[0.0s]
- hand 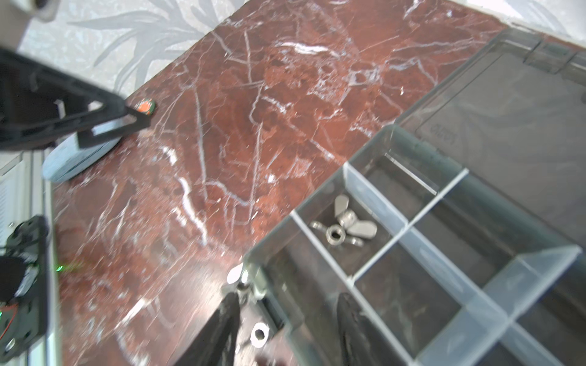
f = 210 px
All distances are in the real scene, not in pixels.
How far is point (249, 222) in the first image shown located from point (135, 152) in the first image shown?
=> 10.5 in.
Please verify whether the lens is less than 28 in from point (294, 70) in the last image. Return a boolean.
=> True
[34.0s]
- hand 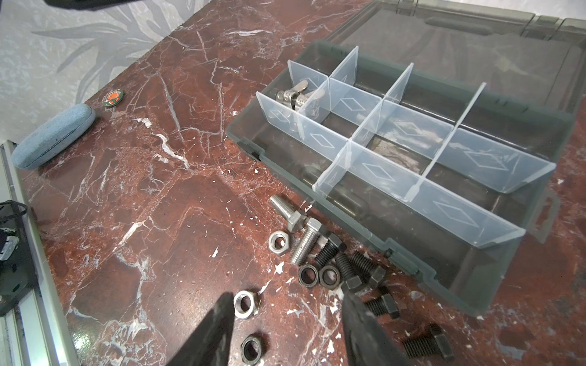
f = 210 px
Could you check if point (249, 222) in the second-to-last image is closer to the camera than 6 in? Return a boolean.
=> False
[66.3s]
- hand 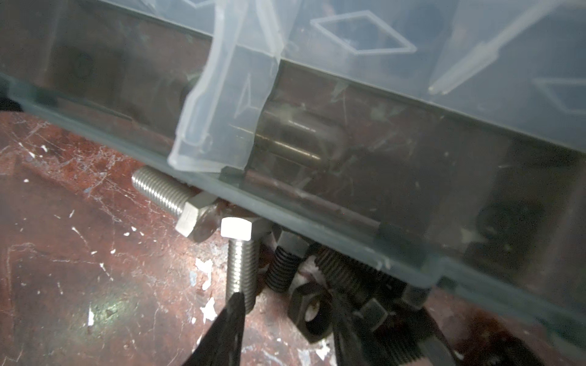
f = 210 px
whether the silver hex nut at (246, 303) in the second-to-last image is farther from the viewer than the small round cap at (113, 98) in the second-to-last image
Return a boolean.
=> False
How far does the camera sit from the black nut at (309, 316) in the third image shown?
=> 4.3 in.
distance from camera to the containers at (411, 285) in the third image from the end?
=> 7.6 in.
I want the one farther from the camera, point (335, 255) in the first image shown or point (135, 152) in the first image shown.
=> Point (135, 152) in the first image shown.
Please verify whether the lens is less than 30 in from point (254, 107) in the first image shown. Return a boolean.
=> True
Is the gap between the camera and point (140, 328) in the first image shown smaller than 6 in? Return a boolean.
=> False
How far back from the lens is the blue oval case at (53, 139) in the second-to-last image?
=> 15.5 in.
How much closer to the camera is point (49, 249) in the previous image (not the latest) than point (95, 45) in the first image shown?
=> 4.5 in.
